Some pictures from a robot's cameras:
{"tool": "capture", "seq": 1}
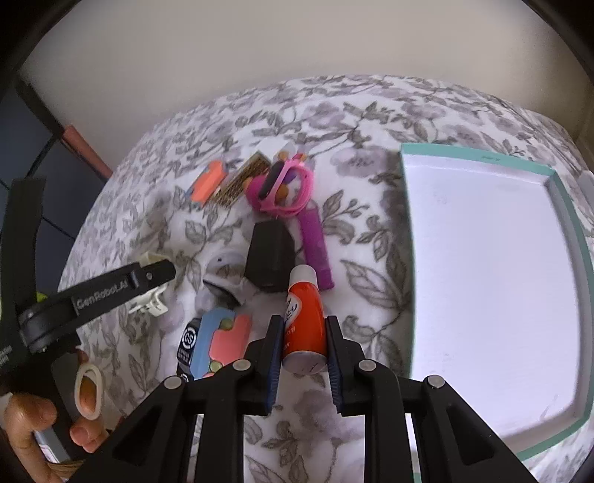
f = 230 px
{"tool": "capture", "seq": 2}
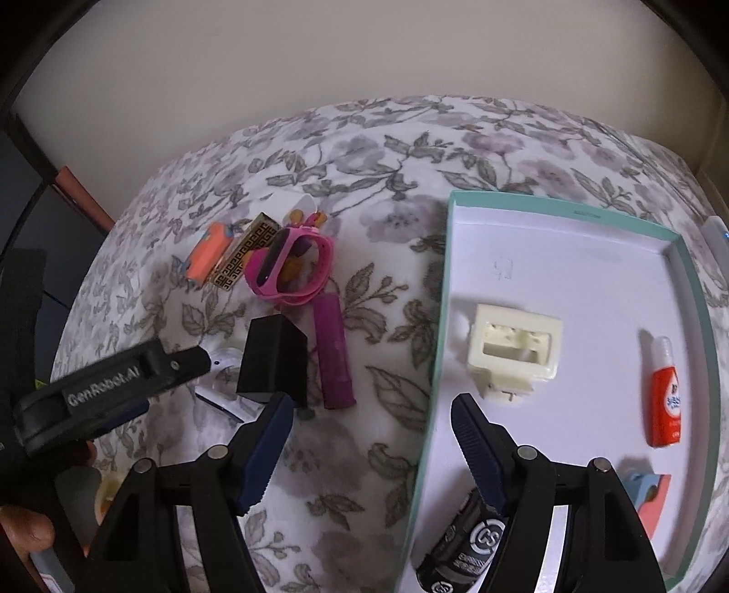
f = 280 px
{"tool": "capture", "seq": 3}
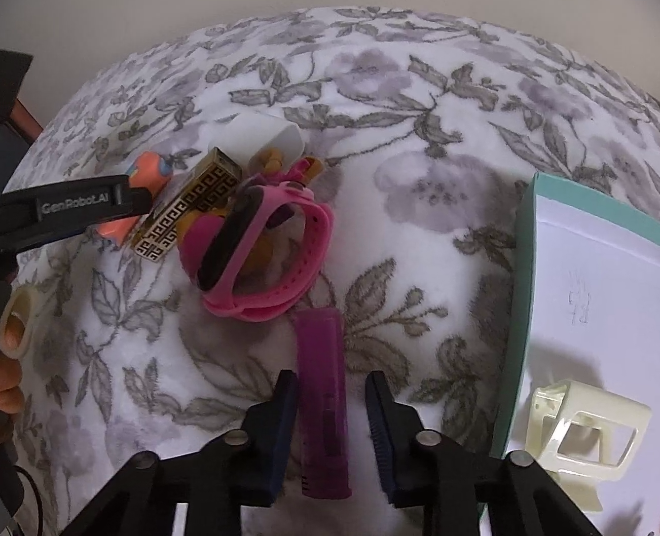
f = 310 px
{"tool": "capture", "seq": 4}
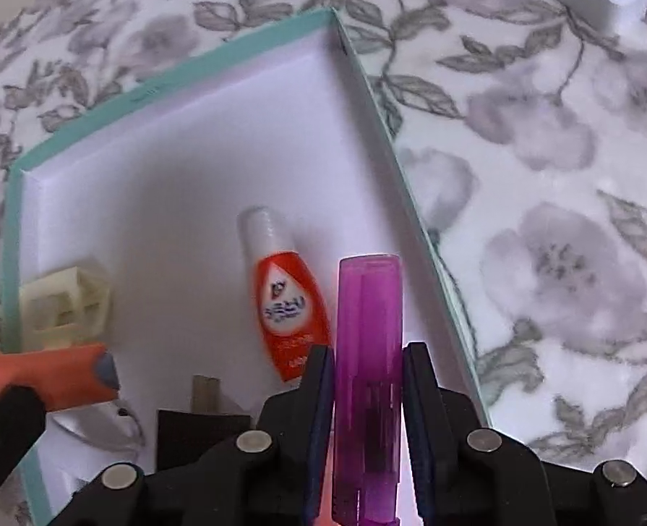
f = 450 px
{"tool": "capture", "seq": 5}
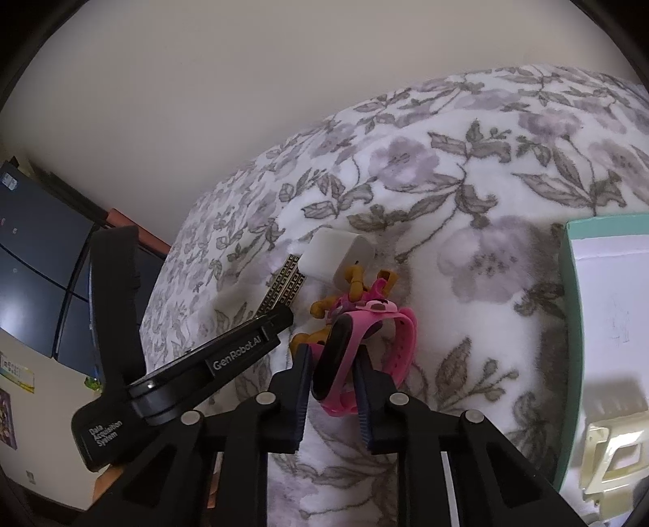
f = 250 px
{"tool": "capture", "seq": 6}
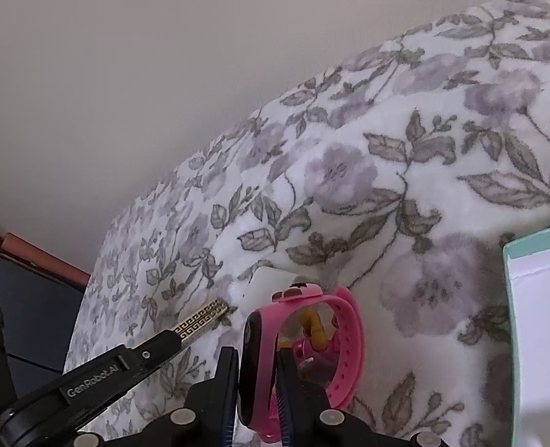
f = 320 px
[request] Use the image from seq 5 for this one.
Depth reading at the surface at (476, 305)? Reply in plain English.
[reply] Maybe 4.8 in.
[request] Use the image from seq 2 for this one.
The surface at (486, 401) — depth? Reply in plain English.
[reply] I'd estimate 5.8 in.
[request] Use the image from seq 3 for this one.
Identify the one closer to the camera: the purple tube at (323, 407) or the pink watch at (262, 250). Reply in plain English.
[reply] It's the purple tube.
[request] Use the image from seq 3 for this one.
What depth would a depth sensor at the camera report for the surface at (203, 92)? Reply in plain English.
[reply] 9.8 in or so.
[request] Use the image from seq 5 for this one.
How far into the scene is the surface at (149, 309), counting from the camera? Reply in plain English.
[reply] I'd estimate 22.2 in.
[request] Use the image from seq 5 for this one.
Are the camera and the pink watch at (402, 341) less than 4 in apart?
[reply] No.
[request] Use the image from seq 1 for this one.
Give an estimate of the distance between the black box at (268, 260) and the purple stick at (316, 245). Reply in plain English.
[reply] It's about 2.0 in.
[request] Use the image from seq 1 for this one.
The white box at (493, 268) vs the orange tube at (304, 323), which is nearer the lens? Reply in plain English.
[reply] The nearer one is the orange tube.
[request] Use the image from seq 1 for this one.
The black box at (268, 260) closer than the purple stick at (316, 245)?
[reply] Yes.
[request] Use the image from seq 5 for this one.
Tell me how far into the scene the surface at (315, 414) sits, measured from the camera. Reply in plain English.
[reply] Somewhere near 6.0 in.
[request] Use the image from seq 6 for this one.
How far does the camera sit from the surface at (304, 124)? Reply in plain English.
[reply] 13.1 in from the camera.
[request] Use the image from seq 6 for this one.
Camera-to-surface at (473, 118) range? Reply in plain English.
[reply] It's about 7.4 in away.
